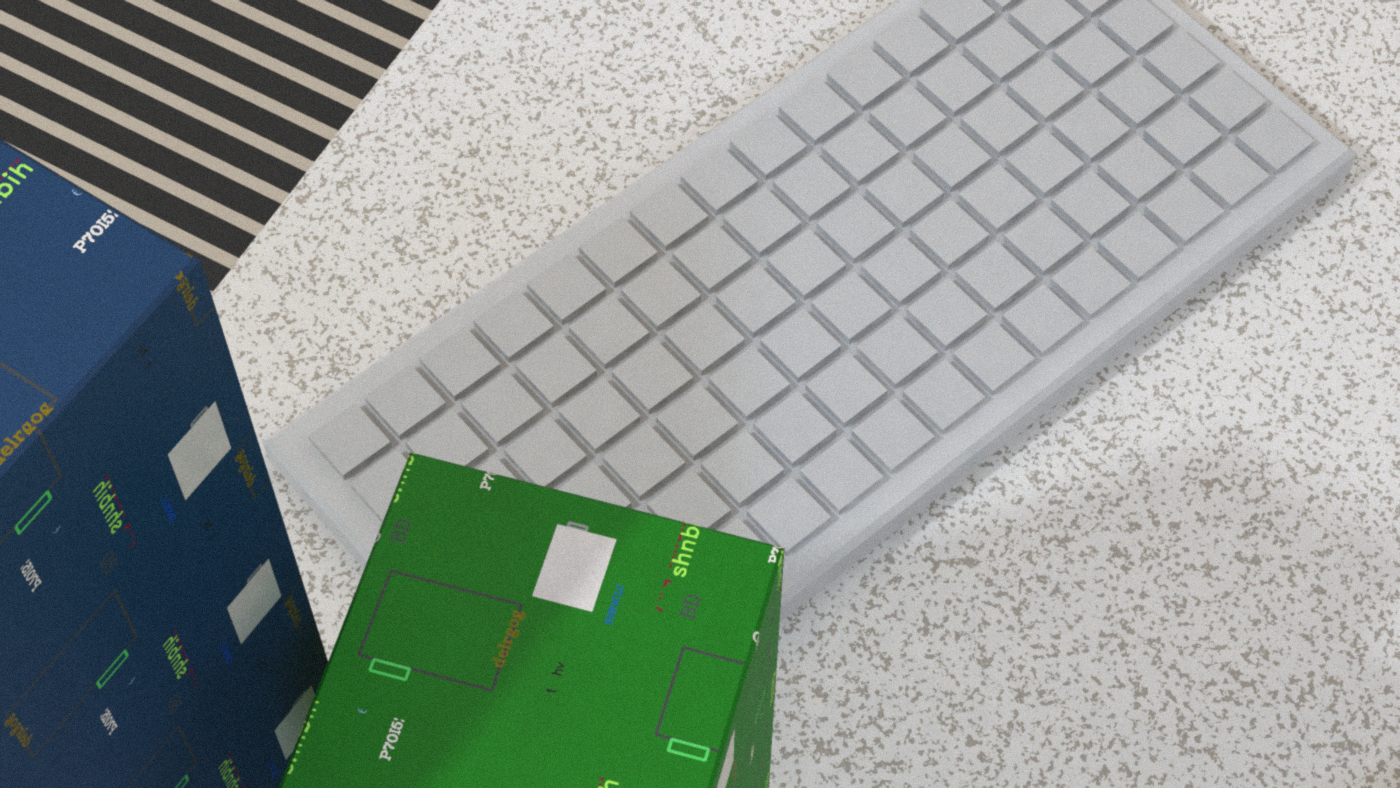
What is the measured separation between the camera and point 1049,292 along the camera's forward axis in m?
0.707

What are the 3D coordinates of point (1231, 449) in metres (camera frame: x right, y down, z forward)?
(0.149, 0.016, 0.701)

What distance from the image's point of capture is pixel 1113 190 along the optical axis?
724mm

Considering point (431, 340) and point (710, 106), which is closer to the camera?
point (431, 340)

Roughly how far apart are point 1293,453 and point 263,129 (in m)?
1.206

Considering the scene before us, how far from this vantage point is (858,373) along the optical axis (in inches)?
27.31

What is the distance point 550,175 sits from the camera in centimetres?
74.7

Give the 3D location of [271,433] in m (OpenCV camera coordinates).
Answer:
(-0.120, 0.011, 0.704)

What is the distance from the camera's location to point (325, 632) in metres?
0.673

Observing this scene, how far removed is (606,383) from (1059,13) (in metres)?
0.186

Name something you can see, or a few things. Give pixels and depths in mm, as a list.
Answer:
- keyboard (846, 282): 708 mm

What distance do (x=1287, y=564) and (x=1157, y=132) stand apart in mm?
136

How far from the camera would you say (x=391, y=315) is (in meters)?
0.723

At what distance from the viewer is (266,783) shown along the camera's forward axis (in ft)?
1.701

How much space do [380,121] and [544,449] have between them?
5.30 inches

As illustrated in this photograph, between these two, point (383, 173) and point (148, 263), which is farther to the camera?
point (383, 173)

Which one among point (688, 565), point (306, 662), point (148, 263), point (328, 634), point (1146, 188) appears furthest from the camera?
point (1146, 188)

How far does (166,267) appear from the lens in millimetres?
381
